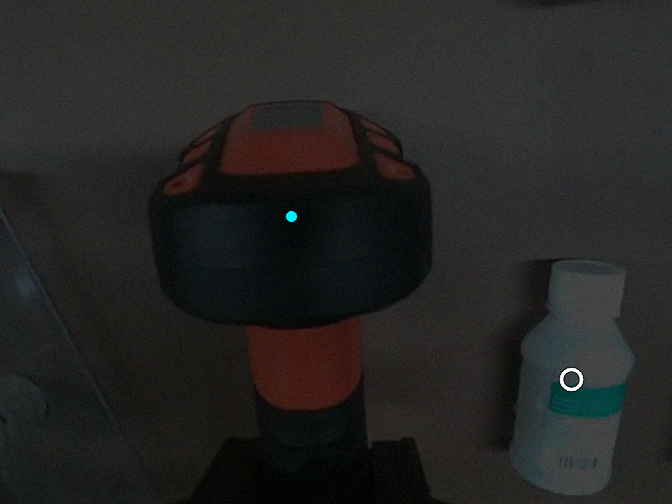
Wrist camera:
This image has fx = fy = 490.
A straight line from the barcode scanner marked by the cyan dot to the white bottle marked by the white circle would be 16.4 cm long.
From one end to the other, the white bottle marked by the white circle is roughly 10.4 cm.
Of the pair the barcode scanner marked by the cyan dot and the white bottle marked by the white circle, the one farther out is the white bottle.
